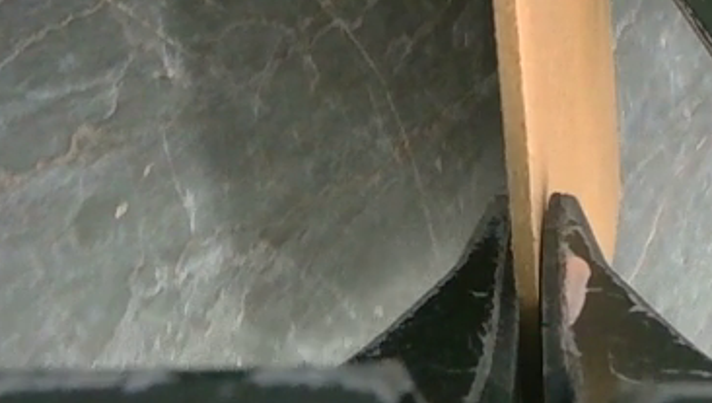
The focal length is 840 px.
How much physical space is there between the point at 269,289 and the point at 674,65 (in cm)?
26.3

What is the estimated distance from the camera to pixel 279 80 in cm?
26.2

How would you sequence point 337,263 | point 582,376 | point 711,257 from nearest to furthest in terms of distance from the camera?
point 582,376 → point 337,263 → point 711,257

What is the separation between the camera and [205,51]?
9.61 inches

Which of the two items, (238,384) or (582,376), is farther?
(582,376)

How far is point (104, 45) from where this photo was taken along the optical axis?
0.742 feet

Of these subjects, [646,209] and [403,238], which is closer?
[403,238]

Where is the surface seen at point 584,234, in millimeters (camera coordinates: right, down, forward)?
(32, 5, 116)

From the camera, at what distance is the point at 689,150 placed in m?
0.461

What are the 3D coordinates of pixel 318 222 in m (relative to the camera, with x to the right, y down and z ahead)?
(-0.011, 0.006, 0.285)

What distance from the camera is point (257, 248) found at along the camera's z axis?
0.271 meters

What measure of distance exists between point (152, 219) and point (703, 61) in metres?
0.332

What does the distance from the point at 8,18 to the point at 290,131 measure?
8.6 centimetres

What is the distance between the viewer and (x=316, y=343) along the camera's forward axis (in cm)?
29.7

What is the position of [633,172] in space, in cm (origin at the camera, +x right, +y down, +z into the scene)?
(14.3, -1.4, 42.1)

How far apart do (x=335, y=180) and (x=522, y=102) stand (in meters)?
0.178

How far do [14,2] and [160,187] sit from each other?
6.1 cm

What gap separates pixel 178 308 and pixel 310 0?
9.7 cm

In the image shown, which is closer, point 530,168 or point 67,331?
point 530,168

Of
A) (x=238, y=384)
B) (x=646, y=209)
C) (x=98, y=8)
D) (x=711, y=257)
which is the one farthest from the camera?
(x=711, y=257)

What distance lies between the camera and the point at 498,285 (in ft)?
0.326

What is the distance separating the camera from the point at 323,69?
0.892 ft

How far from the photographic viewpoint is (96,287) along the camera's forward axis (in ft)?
0.791
